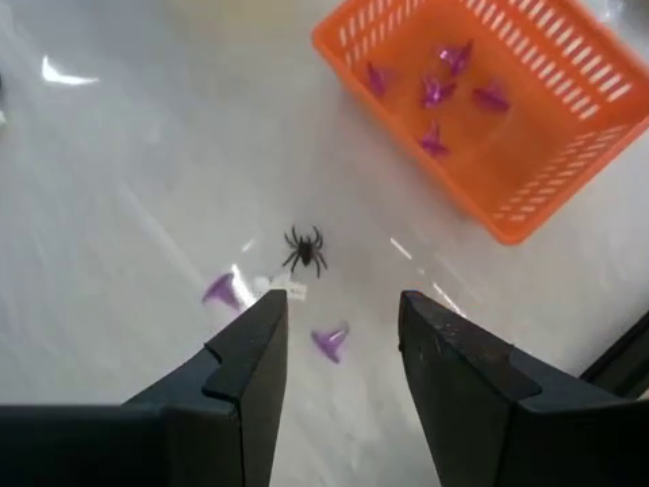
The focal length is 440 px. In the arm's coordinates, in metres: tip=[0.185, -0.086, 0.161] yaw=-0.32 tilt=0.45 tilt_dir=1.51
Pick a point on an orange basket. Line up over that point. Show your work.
Orange basket: pixel (587, 96)
Spot straight below the gripper: (364, 293)
Gap right in the image ≈ 0.129 m
Gap up in the image ≈ 0.112 m
Image right, in the arm's axes = (cos(yaw), sin(yaw)) = (cos(-0.32), sin(-0.32)) = (0.949, -0.315)
Image up, in the arm's axes = (-sin(yaw), cos(yaw)) = (0.315, 0.949)
Move = gap right × image right + gap up × image up = 0.129 × (0.949, -0.315) + 0.112 × (0.315, 0.949) = (0.158, 0.066) m
Target = tip + move = (0.185, -0.086) + (0.158, 0.066) = (0.343, -0.020) m
Length of the move = √(0.158² + 0.066²) = 0.171 m
Lined up before moving (within 0.02 m)? 0.171 ≥ 0.02, so no
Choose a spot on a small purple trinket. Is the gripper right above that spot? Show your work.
Small purple trinket: pixel (329, 340)
Spot straight below the gripper: (364, 293)
Gap right in the image ≈ -0.023 m
Gap up in the image ≈ -0.030 m
Image right, in the arm's axes = (cos(yaw), sin(yaw)) = (cos(-0.32), sin(-0.32)) = (0.949, -0.315)
Image up, in the arm's axes = (-sin(yaw), cos(yaw)) = (0.315, 0.949)
Move = gap right × image right + gap up × image up = -0.023 × (0.949, -0.315) + (-0.030) × (0.315, 0.949) = (-0.031, -0.021) m
Target = tip + move = (0.185, -0.086) + (-0.031, -0.021) = (0.154, -0.107) m
Length of the move = √((-0.031)² + (-0.021)²) = 0.037 m
Lined up (within 0.02 m)? 0.037 ≥ 0.02, so no
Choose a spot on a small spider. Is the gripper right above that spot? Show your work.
Small spider: pixel (307, 249)
Spot straight below the gripper: (364, 293)
Gap right in the image ≈ -0.035 m
Gap up in the image ≈ 0.027 m
Image right, in the arm's axes = (cos(yaw), sin(yaw)) = (cos(-0.32), sin(-0.32)) = (0.949, -0.315)
Image up, in the arm's axes = (-sin(yaw), cos(yaw)) = (0.315, 0.949)
Move = gap right × image right + gap up × image up = -0.035 × (0.949, -0.315) + 0.027 × (0.315, 0.949) = (-0.025, 0.037) m
Target = tip + move = (0.185, -0.086) + (-0.025, 0.037) = (0.160, -0.049) m
Length of the move = √((-0.025)² + 0.037²) = 0.045 m
Lined up (within 0.02 m)? 0.045 ≥ 0.02, so no
